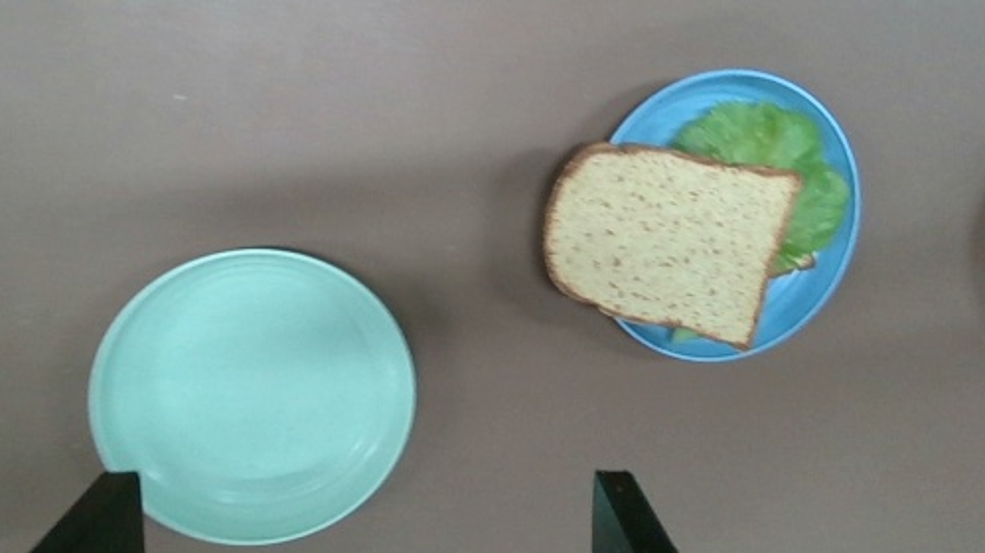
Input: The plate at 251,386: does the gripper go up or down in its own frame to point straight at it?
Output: down
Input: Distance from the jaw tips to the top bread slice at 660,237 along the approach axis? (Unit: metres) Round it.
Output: 0.32 metres
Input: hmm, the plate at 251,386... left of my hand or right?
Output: left
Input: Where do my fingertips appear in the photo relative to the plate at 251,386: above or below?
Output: below
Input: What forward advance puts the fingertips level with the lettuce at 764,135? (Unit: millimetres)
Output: 348 millimetres
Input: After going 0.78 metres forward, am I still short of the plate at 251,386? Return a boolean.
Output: false
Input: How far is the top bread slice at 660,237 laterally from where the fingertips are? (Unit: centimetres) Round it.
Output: right: 16 centimetres
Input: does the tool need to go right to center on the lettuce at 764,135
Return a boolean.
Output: true
